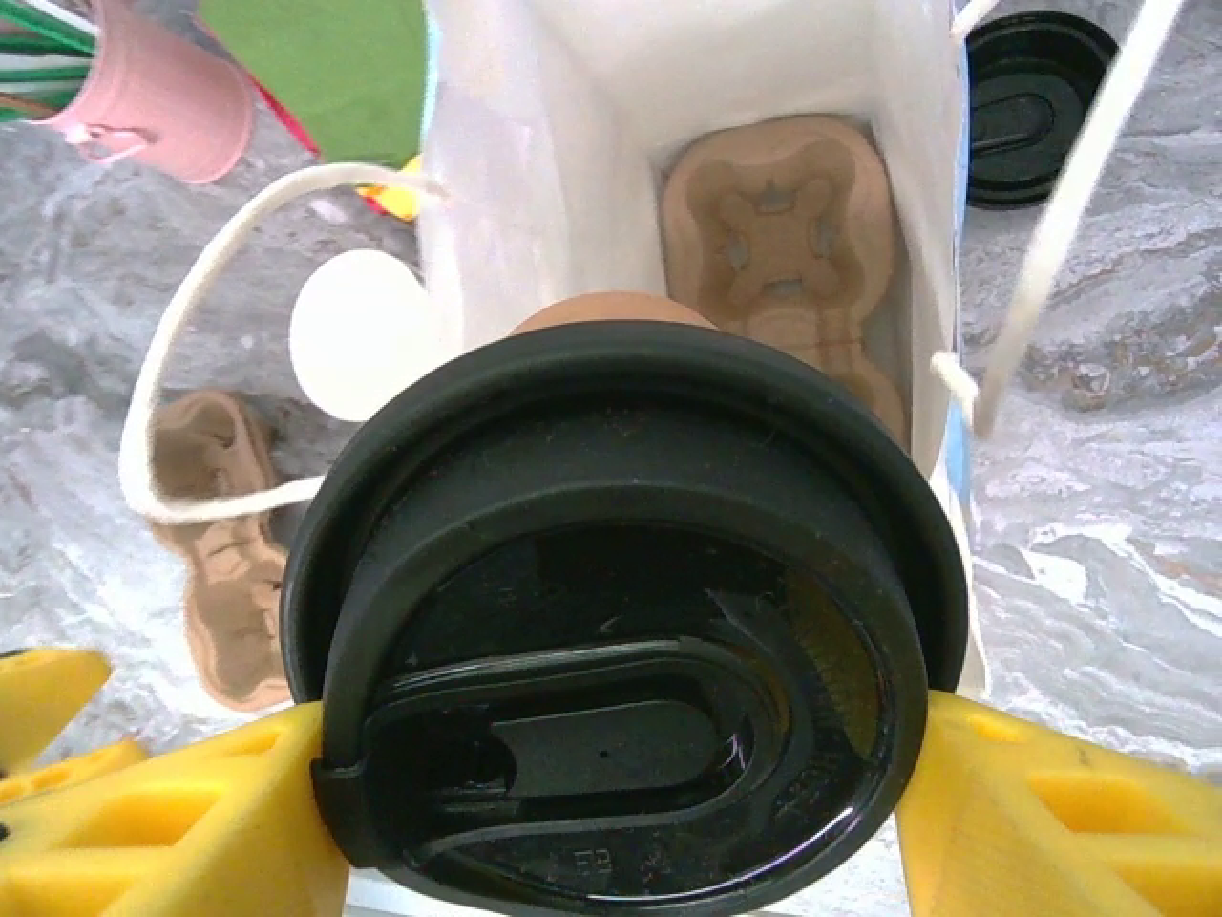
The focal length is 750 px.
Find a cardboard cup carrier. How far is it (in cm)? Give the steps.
Position in the image: (774, 230)
Edges: (670, 288), (893, 279)
Size in pixels = √((893 - 670)² + (288 - 279)²) = 223 px
Physical size ≈ 10.6 cm
Depth = focal length · physical size / size in pixels = 750 · 10.6 / 223 = 35.7 cm
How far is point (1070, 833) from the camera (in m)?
0.06
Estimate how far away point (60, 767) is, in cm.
26.6
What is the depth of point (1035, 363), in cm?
38.3
